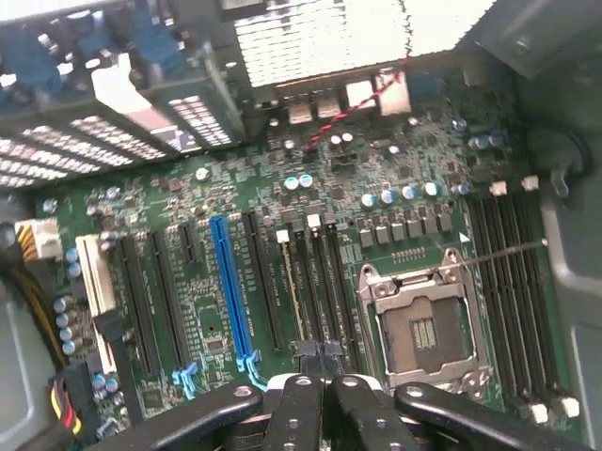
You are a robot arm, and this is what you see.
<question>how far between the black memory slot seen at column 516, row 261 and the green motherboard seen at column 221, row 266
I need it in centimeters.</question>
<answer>18.9</answer>
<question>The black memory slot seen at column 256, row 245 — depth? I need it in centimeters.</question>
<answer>23.0</answer>
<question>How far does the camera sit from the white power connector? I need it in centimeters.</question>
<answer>22.0</answer>
